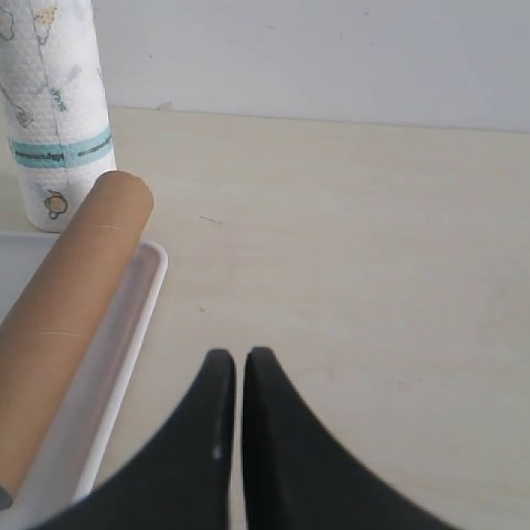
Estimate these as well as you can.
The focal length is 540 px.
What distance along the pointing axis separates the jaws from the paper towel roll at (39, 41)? About 30.7 centimetres, forward only.
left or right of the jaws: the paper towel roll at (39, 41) Going by the photo, left.
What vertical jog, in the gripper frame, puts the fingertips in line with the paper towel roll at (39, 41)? Shift 6.9 centimetres up.
